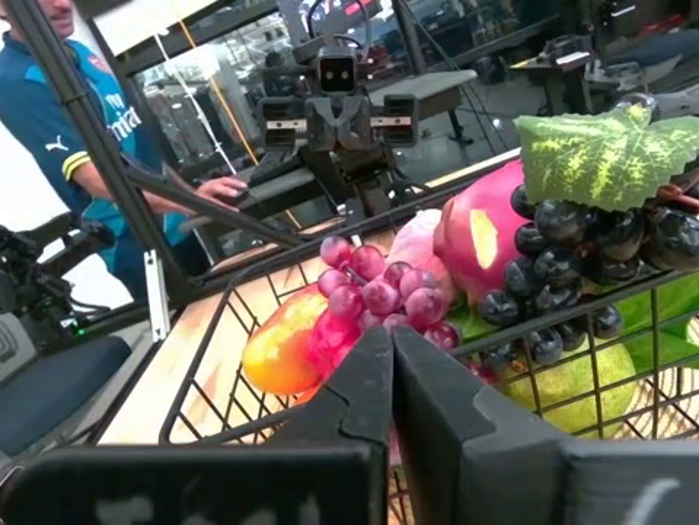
how far is it the spot at pixel [185, 406] to the spot at pixel [127, 387]
A: 4.5cm
B: 14.8cm
C: 8.2cm
D: 27.0cm
Answer: B
Checking: how far is the spot at pixel [653, 41] from my camera right now?
A: 377.5cm
B: 212.4cm
C: 670.9cm
Answer: B
How far is the spot at pixel [564, 306] away from the spot at pixel [82, 94]?
A: 72.3cm
B: 39.0cm
Answer: A
